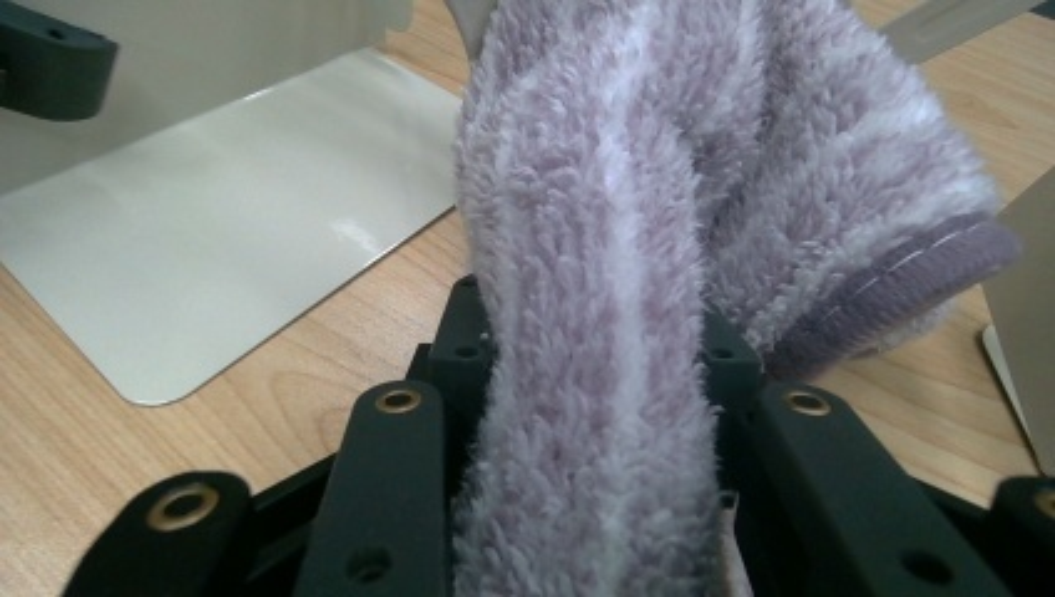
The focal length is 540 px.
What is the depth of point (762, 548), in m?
0.07
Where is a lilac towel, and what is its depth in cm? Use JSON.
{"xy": [712, 155], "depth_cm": 9.4}
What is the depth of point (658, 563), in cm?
6.4
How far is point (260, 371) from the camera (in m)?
0.12
